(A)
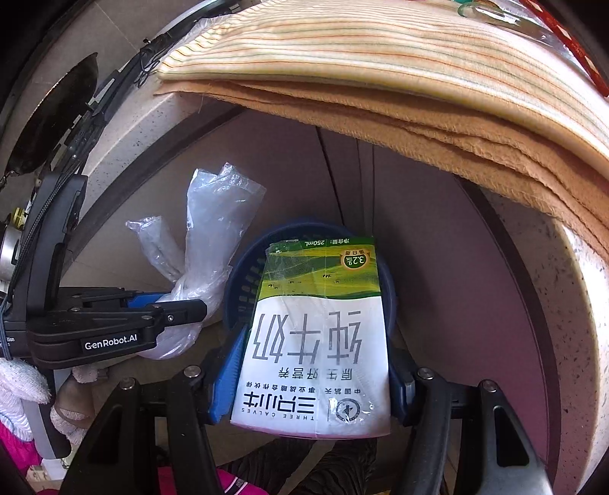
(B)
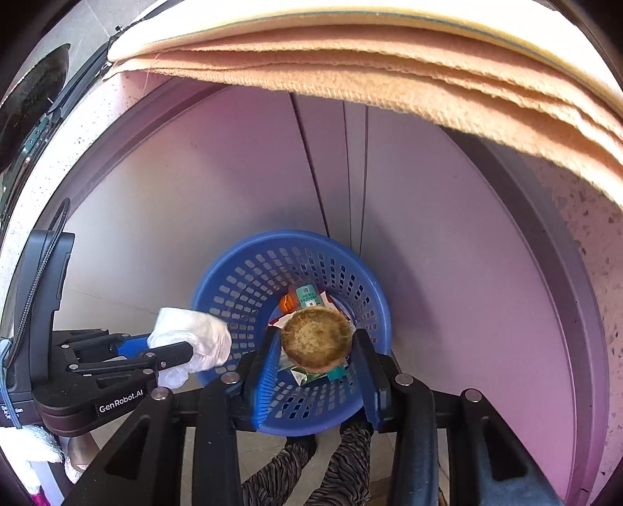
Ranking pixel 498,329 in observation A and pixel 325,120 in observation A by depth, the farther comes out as pixel 498,329 in observation A.
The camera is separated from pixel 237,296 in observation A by 0.361 m.
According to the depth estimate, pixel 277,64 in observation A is 0.097 m from the camera.
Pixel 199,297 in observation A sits 0.164 m from the camera.
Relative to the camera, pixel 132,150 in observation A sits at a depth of 0.158 m.
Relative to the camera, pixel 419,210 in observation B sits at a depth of 0.188 m.
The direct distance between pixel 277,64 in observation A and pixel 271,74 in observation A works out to 0.008 m.
